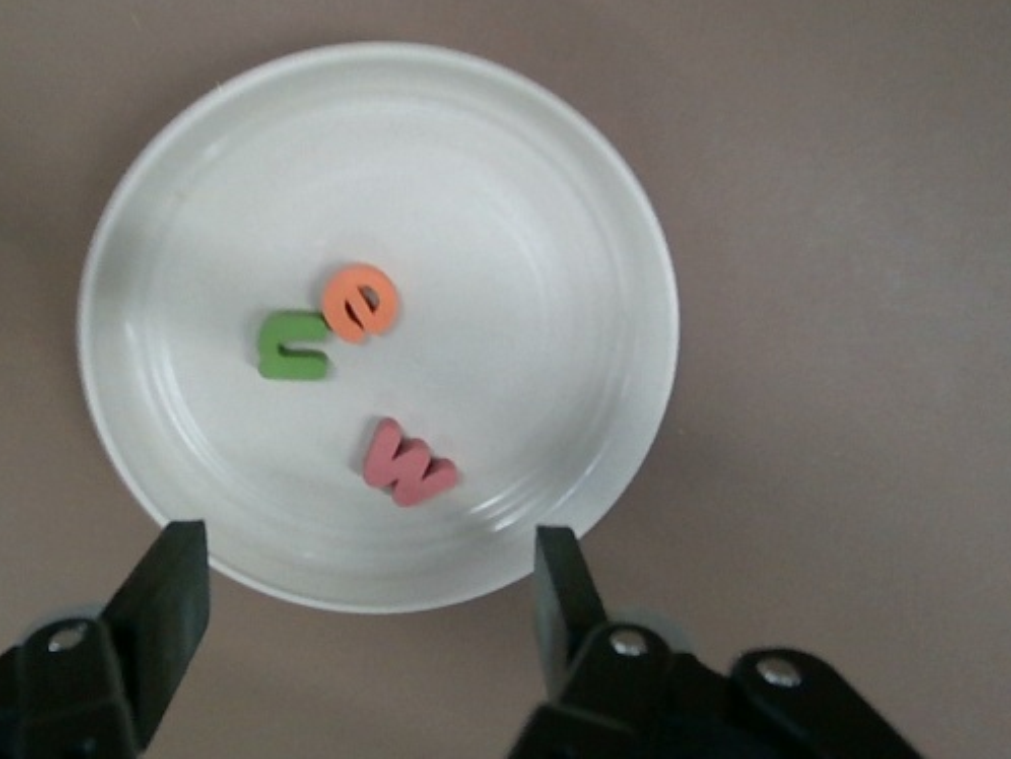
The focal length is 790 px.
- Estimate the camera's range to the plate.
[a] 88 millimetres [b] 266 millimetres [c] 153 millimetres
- [b]
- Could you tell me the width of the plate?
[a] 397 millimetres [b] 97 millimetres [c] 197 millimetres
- [c]
